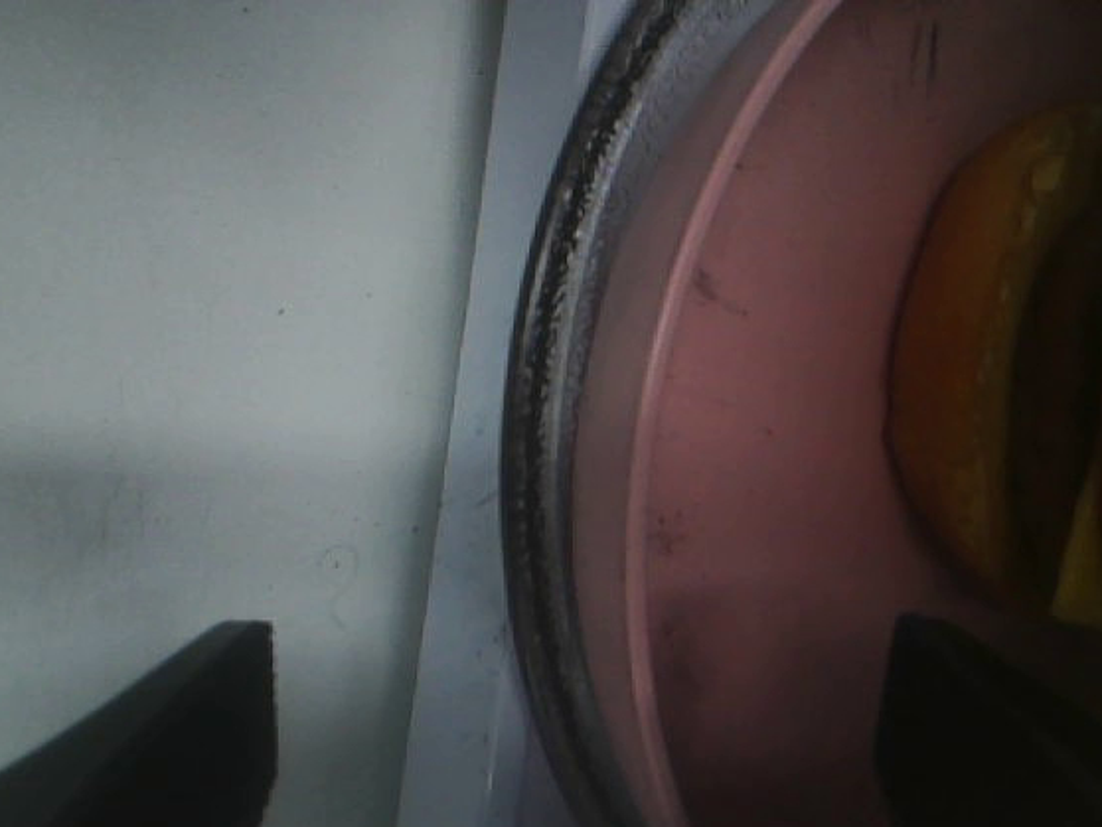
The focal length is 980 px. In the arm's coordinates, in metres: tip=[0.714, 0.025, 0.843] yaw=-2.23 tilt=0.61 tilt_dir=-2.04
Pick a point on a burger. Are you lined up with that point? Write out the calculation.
Burger: at (1049, 419)
Going straight down, the gripper lands at: (311, 502)
Offset right in the image ≈ 0.111 m
Offset up in the image ≈ 0.019 m
Image right, in the arm's axes = (cos(yaw), sin(yaw)) = (cos(-2.23), sin(-2.23)) = (-0.612, -0.790)
Image up, in the arm's axes = (-sin(yaw), cos(yaw)) = (0.790, -0.612)
Move = offset right × image right + offset up × image up = 0.111 × (-0.612, -0.790) + 0.019 × (0.790, -0.612) = (-0.053, -0.099) m
New position = tip + move = (0.714, 0.025) + (-0.053, -0.099) = (0.661, -0.074) m
Distance to move = √((-0.053)² + (-0.099)²) = 0.112 m
Lined up (within 0.02 m)? 0.112 ≥ 0.02, so no
